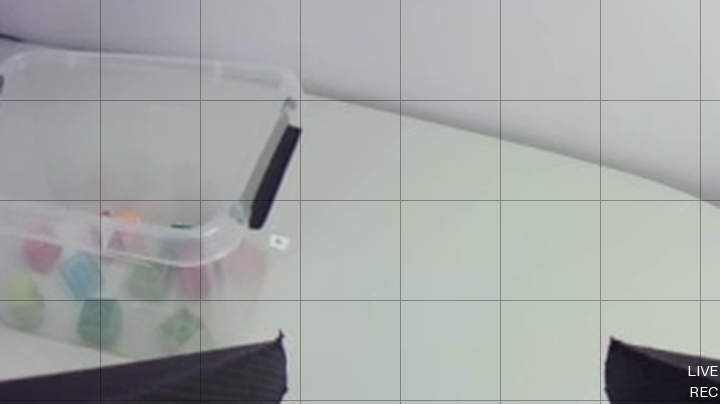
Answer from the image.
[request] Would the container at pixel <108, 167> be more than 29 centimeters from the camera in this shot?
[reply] Yes.
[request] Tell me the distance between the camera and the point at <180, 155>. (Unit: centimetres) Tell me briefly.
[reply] The camera is 45.4 centimeters from the point at <180, 155>.
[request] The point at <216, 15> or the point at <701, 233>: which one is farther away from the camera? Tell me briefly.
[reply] the point at <216, 15>
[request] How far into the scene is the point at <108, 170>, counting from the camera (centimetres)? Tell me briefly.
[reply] 47.0 centimeters or so.
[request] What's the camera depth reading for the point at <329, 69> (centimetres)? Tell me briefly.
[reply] Roughly 71.6 centimeters from the viewpoint.
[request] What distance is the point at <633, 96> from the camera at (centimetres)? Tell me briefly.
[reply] Estimated at 59.7 centimeters.
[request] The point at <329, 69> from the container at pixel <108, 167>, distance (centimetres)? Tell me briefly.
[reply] Around 33.9 centimeters, point to point.
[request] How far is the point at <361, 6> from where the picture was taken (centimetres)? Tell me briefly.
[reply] Estimated at 64.6 centimeters.
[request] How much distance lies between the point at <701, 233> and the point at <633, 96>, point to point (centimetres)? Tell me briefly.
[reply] About 18.5 centimeters.
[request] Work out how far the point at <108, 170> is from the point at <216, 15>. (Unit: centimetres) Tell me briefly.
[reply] Around 33.3 centimeters, point to point.
